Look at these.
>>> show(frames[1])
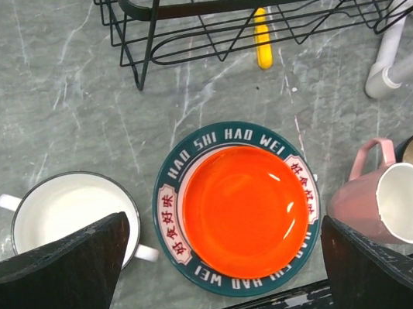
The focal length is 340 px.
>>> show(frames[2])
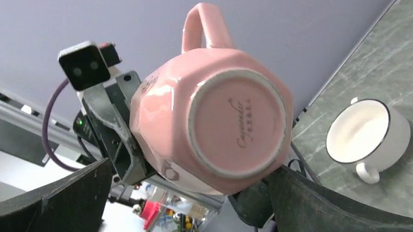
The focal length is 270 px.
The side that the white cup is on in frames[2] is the right.
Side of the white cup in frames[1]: left.
